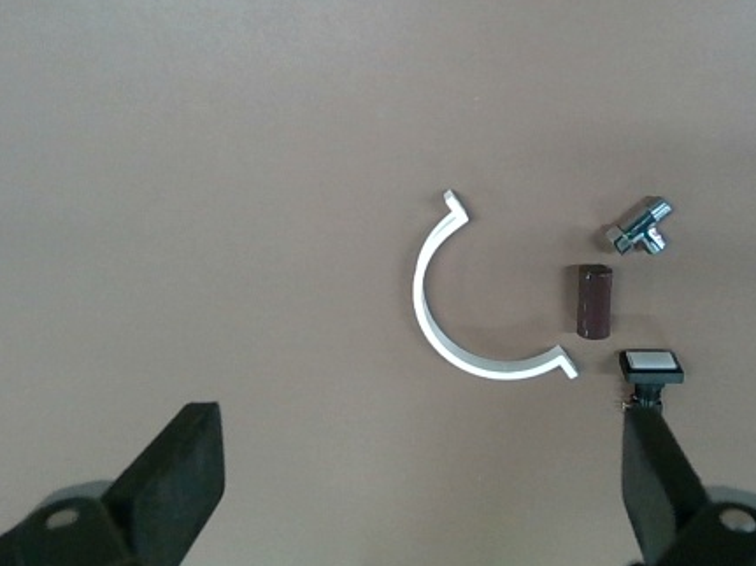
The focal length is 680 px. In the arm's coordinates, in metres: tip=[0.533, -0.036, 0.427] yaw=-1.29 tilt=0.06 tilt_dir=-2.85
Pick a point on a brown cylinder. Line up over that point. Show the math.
Brown cylinder: at (593, 277)
Going straight down, the gripper lands at: (453, 185)
Offset right in the picture ≈ 0.119 m
Offset up in the picture ≈ -0.080 m
Picture right, in the arm's axes = (cos(yaw), sin(yaw)) = (cos(-1.29), sin(-1.29)) = (0.277, -0.961)
Picture up, in the arm's axes = (-sin(yaw), cos(yaw)) = (0.961, 0.277)
Move = offset right × picture right + offset up × picture up = 0.119 × (0.277, -0.961) + (-0.080) × (0.961, 0.277) = (-0.044, -0.137) m
Goal = tip + move = (0.533, -0.036) + (-0.044, -0.137) = (0.489, -0.173) m
Length of the move = √((-0.044)² + (-0.137)²) = 0.144 m
Lined up to begin with (within 0.02 m)? 0.144 ≥ 0.02, so no
